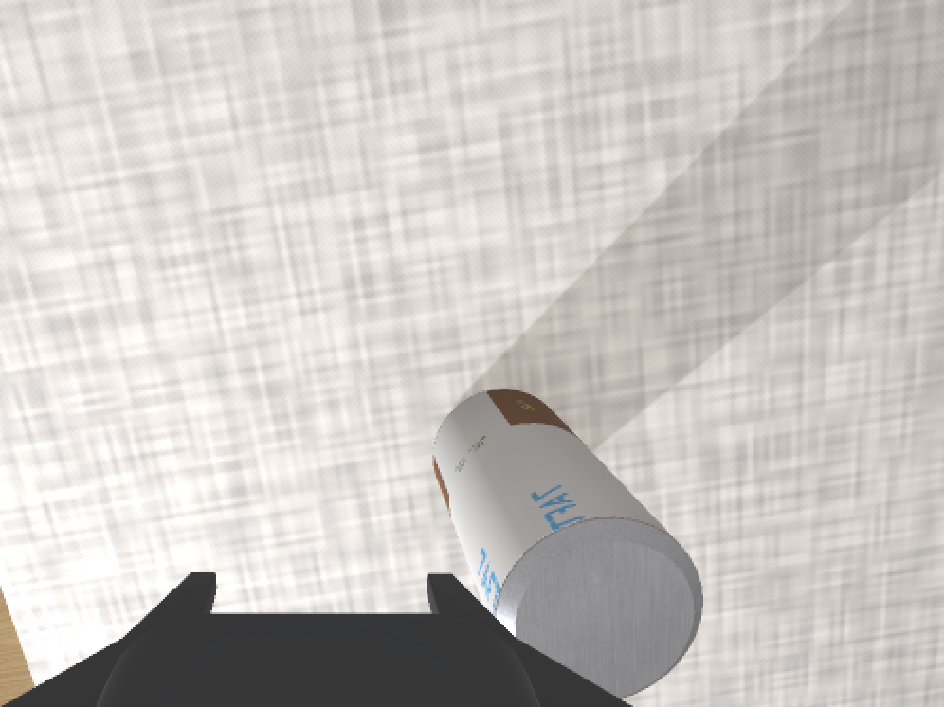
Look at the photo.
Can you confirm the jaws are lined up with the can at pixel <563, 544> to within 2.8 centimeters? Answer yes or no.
No.
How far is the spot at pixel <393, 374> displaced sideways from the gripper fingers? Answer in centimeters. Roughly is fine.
Estimate: 3 centimeters to the right.
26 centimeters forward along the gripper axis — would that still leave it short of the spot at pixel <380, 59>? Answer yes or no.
No.
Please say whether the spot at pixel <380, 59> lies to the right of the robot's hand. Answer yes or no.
Yes.
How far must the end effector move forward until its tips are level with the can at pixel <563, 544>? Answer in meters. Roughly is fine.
Looks like 0.04 meters.
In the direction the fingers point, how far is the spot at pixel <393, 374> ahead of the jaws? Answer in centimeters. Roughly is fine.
Estimated 17 centimeters.
